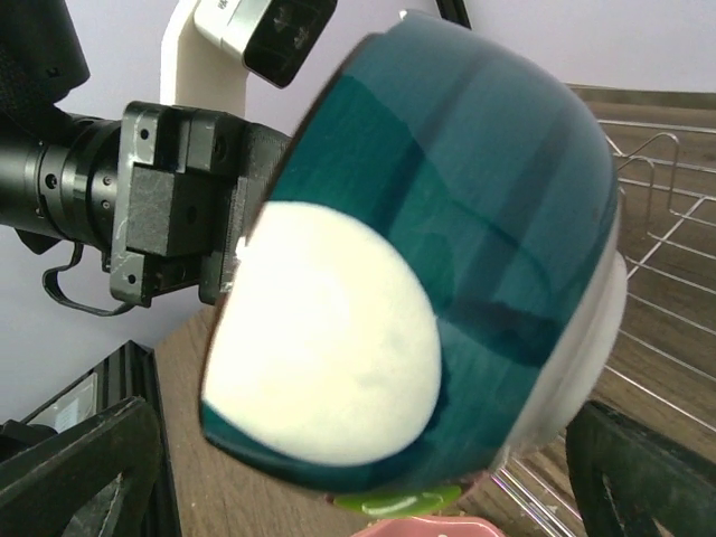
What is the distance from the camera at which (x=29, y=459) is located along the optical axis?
6.5cm

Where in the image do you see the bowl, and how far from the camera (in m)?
(448, 224), 0.060 m

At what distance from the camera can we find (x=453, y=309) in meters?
0.06

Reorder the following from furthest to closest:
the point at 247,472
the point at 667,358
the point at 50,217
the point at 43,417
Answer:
1. the point at 43,417
2. the point at 247,472
3. the point at 667,358
4. the point at 50,217

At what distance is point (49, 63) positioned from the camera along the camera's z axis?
158 millimetres

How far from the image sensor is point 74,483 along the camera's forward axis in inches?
2.67

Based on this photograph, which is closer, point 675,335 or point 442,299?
point 442,299

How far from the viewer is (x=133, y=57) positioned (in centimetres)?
54.6

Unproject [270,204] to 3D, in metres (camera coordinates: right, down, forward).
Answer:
(-0.012, -0.009, 0.062)

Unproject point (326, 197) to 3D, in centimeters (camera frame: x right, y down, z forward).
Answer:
(-0.4, -1.0, 6.1)

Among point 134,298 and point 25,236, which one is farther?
point 25,236

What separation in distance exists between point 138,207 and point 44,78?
7.4 cm

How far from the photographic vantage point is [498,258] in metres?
0.06

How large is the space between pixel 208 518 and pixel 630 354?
382 millimetres

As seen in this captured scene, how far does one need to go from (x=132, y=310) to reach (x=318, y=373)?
2.327 ft

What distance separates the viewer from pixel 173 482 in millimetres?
443

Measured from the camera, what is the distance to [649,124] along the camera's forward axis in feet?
1.47

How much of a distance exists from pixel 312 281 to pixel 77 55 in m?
0.17
